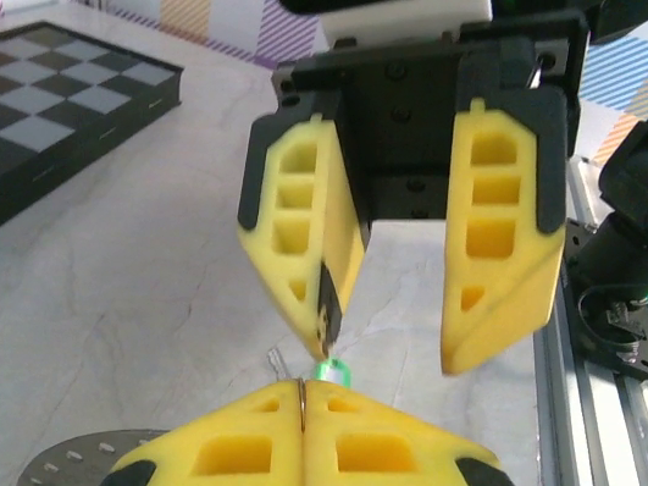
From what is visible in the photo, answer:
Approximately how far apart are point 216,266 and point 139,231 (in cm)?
6.8

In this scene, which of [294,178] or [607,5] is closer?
[294,178]

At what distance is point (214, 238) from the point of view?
0.38 metres

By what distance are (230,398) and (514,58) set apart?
228 millimetres

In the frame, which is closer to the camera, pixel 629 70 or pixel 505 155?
pixel 505 155

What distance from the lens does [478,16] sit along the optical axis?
0.14 metres

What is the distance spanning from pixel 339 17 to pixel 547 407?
296 mm

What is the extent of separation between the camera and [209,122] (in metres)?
0.51

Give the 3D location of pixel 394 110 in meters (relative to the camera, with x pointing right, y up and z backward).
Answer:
(0.022, 0.042, -0.150)

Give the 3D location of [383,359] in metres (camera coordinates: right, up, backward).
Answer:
(0.040, -0.078, -0.325)

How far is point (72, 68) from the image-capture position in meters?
0.45

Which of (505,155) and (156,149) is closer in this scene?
(505,155)

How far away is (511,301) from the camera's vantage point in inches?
4.15

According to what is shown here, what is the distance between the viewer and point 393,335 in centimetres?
34.4

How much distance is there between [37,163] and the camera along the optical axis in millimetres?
337

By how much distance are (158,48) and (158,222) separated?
0.38m

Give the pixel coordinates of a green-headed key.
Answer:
(331, 370)

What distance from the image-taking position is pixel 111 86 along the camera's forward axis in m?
0.44
